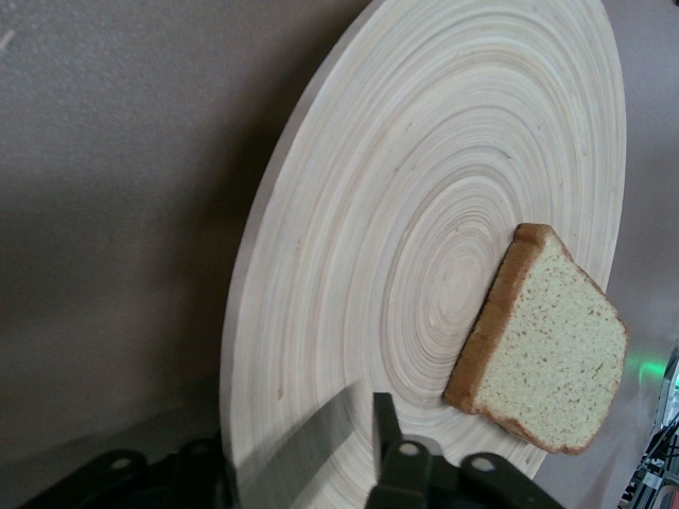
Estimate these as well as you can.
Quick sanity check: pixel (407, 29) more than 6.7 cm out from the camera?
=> yes
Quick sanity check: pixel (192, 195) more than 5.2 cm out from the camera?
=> yes
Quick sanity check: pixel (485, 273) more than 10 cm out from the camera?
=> yes
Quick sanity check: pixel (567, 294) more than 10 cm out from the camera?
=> yes
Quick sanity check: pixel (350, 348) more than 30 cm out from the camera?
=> no
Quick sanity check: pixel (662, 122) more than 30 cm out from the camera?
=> yes
